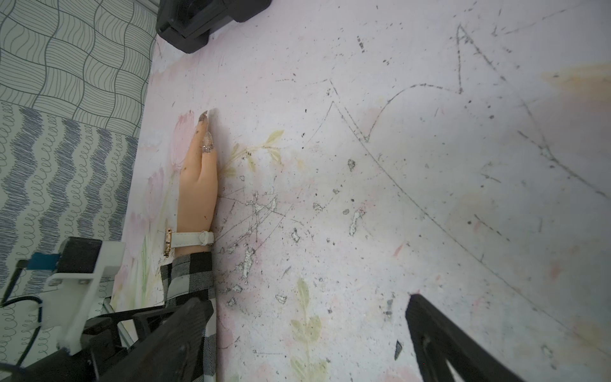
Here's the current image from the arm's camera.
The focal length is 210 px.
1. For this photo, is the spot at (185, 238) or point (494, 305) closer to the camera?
point (494, 305)
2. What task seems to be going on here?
Possibly handling something on a person's wrist
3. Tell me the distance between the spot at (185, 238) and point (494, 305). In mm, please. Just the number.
300
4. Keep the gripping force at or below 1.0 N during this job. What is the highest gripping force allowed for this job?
1.0 N
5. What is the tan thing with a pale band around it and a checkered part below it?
A hand with a sleeve
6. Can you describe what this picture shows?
A hand with a pale band at the wrist and a checkered sleeve rests on a scuffed white surface with faint plant drawings, with dark gripper parts at the edges and patterned fabric on the left.
